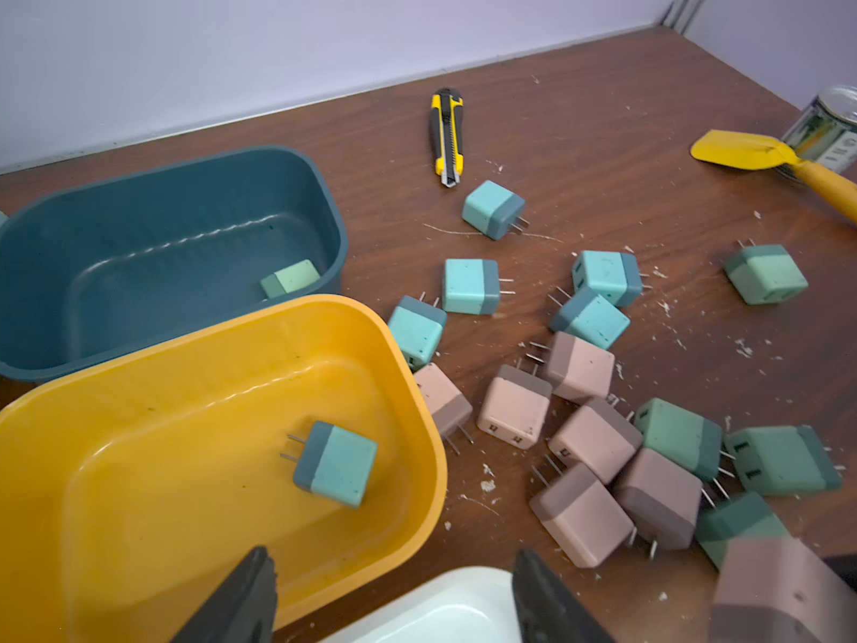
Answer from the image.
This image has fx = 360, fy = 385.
To help a person at the camera spot the teal-blue plug seen at 471,289, should I tell them it's left or right of the teal plug seen at 335,463?
=> right
Which direction, left or right in the image, do you nudge the teal plug seen at 335,463 to move it farther from the teal-blue plug seen at 471,289?
=> left
Sweeping sideways from the photo's centre, which direction gets you to the edge without ever passing the yellow box seen at 125,478, right or left?
=> right
If a marble started at the blue bin seen at 132,260 and rolled straight toward the left edge of the photo, would it cross the photo's centre line?
=> no
